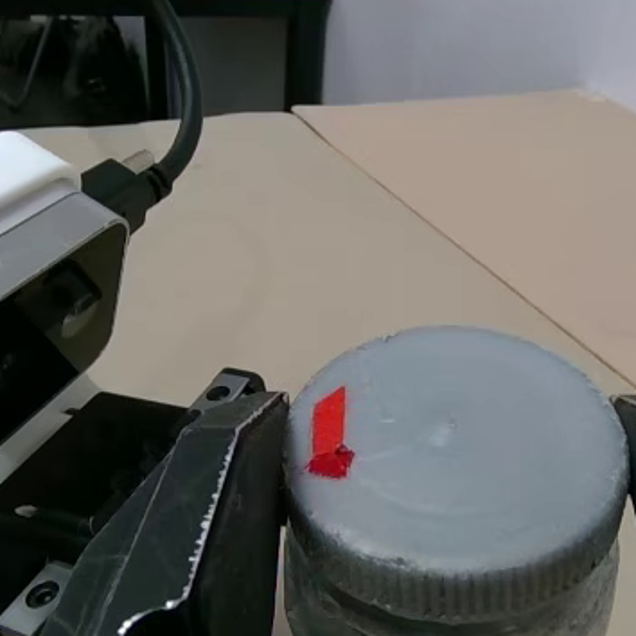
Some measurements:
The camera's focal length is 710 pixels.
Edge to edge, the round grey lid spans four centimetres.
The camera sees the round grey lid at a depth of nine centimetres.
